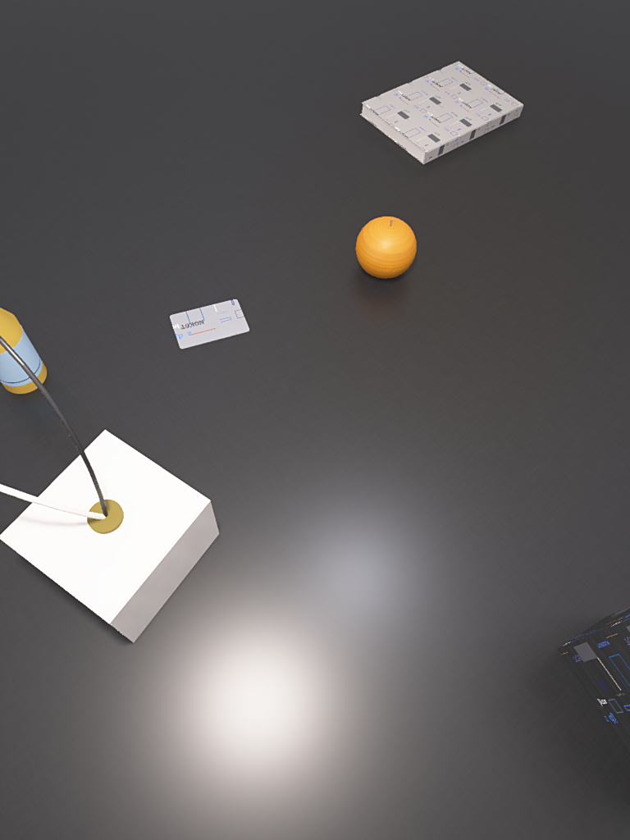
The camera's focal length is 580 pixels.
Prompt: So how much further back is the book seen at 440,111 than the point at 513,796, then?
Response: Roughly 44.3 cm.

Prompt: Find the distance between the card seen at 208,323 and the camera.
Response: Roughly 71.1 cm.

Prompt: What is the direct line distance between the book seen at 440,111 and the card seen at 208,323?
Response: Roughly 54.0 cm.

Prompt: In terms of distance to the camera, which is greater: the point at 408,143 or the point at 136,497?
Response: The point at 408,143.

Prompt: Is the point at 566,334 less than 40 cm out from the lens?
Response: No.

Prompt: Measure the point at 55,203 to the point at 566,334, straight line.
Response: Roughly 70.3 cm.

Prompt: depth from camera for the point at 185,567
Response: Roughly 54.1 cm.

